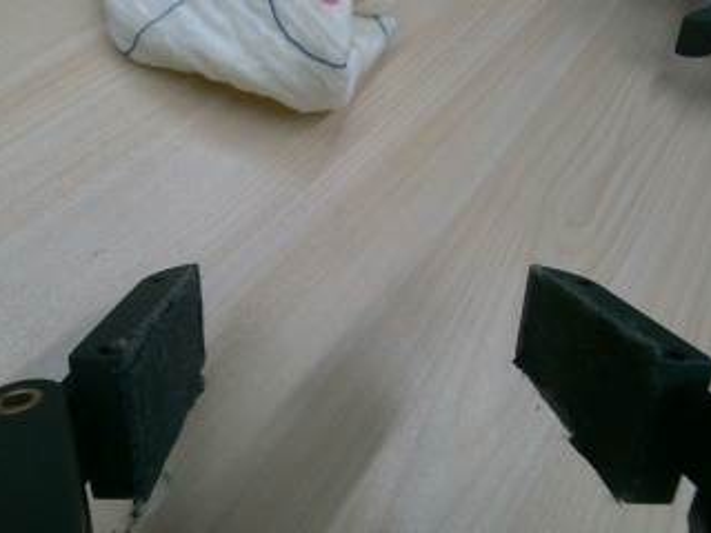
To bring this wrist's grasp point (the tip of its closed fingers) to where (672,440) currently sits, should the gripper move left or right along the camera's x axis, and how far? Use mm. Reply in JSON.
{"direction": "right", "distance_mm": 43}

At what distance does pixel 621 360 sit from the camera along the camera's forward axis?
75mm

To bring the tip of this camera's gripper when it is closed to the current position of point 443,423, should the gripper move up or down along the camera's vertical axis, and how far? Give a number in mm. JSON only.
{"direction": "down", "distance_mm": 34}

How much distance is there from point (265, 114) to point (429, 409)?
0.334 ft

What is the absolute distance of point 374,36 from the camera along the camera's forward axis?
17.2 centimetres

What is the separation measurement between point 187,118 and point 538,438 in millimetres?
137

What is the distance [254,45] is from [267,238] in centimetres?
5.3

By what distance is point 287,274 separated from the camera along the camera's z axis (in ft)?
0.43

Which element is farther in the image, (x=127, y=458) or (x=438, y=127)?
(x=438, y=127)

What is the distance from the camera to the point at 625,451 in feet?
0.24

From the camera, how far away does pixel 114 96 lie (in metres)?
0.14

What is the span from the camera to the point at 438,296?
0.15 meters

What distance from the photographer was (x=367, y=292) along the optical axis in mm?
139

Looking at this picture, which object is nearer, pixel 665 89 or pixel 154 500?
pixel 154 500

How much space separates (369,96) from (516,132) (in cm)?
6.2

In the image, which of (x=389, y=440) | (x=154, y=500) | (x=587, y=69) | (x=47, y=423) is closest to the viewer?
(x=47, y=423)

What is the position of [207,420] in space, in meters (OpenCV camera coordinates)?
(-0.034, 0.036, 0.109)

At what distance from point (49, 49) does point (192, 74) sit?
41 mm

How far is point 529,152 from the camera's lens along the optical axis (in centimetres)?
19.0

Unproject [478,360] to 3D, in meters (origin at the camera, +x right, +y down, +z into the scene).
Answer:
(0.035, 0.027, 0.142)

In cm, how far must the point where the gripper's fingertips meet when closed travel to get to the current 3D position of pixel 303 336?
2.2

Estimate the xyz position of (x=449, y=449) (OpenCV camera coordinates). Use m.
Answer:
(0.024, 0.048, 0.127)

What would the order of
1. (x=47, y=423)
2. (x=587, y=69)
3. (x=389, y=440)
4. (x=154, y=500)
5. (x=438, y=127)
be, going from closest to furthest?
(x=47, y=423)
(x=154, y=500)
(x=389, y=440)
(x=438, y=127)
(x=587, y=69)

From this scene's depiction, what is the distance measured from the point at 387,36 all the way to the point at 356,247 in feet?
0.29

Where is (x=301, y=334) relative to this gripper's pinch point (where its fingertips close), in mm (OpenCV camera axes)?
(-16, 10, 12)

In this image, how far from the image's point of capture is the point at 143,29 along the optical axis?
13.0 cm

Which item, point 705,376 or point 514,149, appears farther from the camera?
point 514,149
